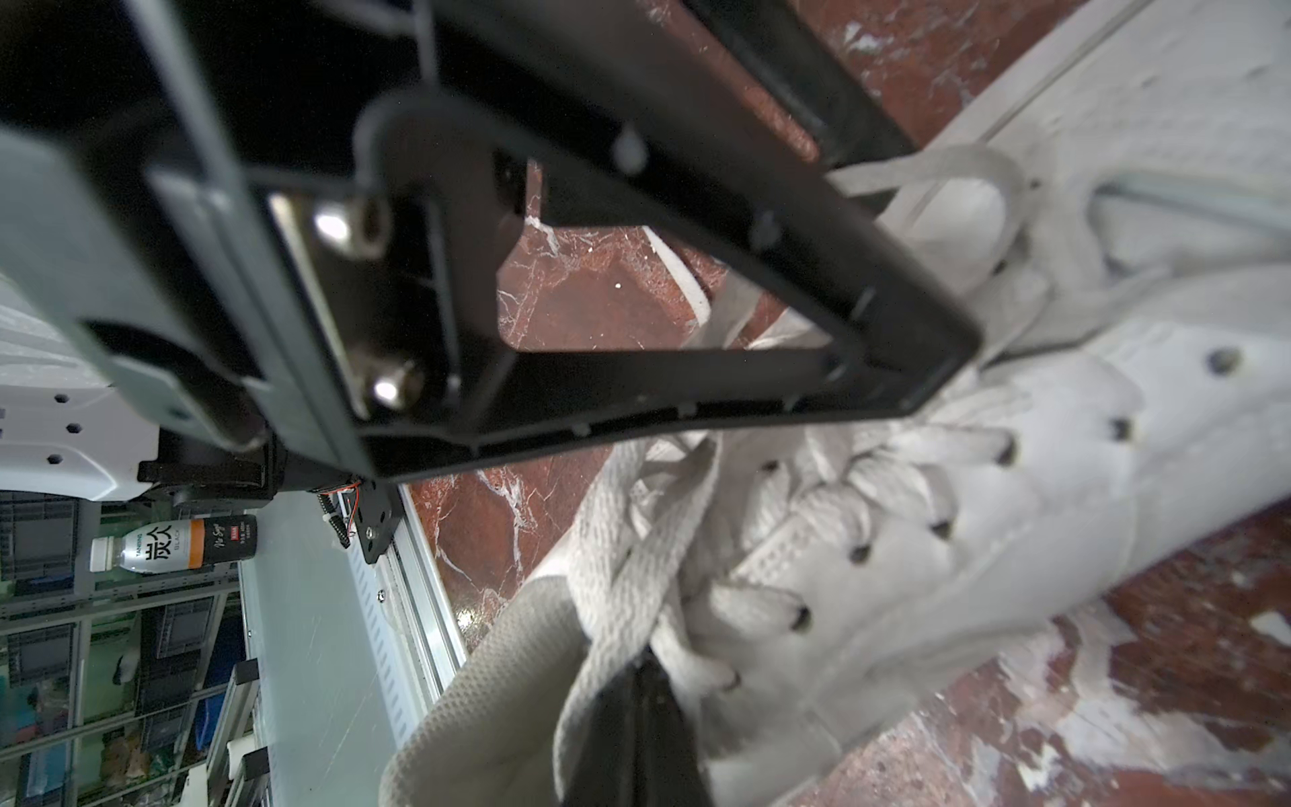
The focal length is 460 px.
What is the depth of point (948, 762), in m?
0.131
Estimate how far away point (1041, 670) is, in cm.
12.0
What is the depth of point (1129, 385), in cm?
6.1
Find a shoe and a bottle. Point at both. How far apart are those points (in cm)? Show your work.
Shoe: pixel (822, 567), depth: about 6.8 cm
Bottle: pixel (168, 545), depth: about 62.4 cm
Gap in the image plane: about 68.0 cm
Depth gap = 62.4 - 6.8 = 55.6 cm
Distance = sqrt(gap in the image plane^2 + depth gap^2) = sqrt(68.0^2 + 55.6^2) = 87.8 cm
